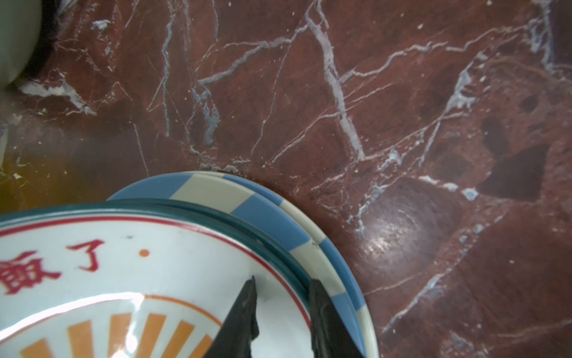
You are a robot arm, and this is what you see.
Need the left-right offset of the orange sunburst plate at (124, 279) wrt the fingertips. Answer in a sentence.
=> The side offset from the fingertips to the orange sunburst plate at (124, 279) works out to 2.9 inches to the left.
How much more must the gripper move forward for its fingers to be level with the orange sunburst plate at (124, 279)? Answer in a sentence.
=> The forward offset of the orange sunburst plate at (124, 279) from the gripper's fingertips along the tool axis is 0.2 inches.
